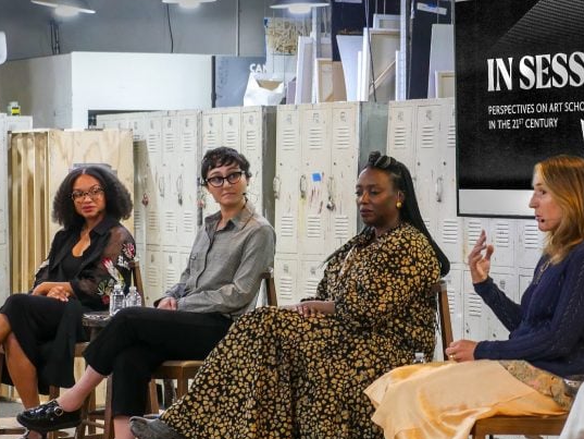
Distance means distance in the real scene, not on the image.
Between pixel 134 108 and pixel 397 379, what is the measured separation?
9.62m

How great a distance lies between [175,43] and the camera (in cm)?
1540

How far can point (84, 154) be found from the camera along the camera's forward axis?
918 cm

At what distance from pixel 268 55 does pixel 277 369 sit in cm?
821

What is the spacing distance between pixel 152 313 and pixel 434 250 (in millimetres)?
1153

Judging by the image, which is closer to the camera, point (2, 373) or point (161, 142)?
point (2, 373)

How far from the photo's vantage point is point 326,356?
4.50 metres

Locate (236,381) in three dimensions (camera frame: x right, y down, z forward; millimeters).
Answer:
(-168, 491, 4621)

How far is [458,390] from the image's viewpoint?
397 cm

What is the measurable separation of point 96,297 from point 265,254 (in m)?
0.91

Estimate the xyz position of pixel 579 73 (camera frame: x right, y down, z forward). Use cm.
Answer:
(88, -45, 467)

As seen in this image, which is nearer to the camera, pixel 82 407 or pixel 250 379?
pixel 250 379

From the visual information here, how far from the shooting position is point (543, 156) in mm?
4808

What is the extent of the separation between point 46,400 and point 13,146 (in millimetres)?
2657

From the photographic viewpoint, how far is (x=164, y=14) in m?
15.4

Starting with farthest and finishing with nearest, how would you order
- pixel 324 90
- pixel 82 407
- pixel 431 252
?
1. pixel 324 90
2. pixel 82 407
3. pixel 431 252

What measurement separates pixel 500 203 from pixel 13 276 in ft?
17.3

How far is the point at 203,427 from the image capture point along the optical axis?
466 cm

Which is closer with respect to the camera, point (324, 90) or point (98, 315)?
point (98, 315)

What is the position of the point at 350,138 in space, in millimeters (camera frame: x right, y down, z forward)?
(295, -404, 7669)

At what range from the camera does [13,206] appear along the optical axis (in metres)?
9.60

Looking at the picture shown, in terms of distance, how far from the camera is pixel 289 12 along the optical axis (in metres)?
14.7

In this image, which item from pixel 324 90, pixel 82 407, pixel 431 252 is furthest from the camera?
pixel 324 90
